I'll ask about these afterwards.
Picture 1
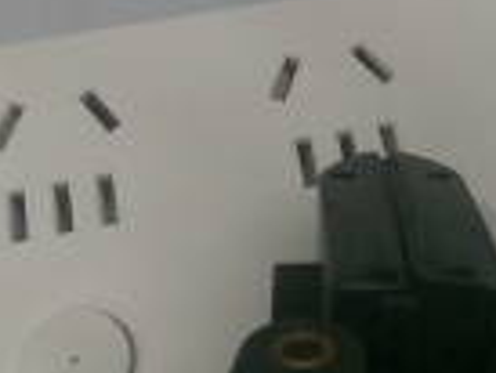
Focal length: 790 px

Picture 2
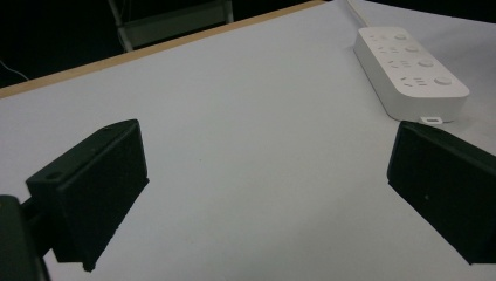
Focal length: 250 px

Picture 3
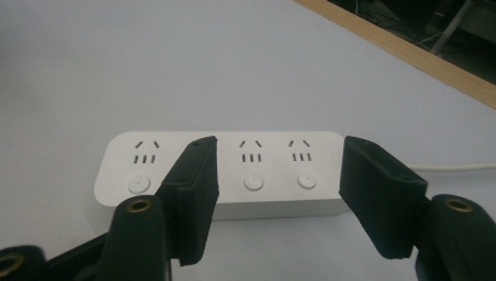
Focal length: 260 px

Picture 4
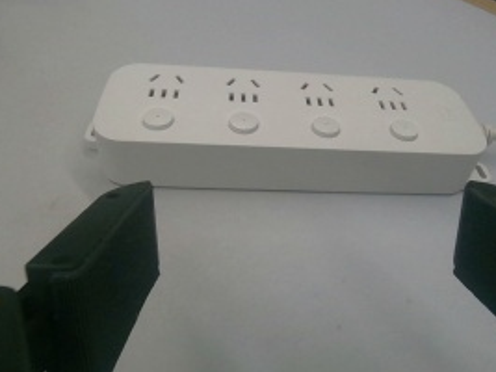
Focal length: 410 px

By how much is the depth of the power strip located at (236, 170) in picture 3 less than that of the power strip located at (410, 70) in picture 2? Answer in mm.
81 millimetres

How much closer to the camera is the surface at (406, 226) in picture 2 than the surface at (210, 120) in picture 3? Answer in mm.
95 millimetres

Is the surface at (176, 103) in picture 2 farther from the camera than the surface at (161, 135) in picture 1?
yes

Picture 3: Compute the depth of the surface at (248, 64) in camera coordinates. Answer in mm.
340 millimetres

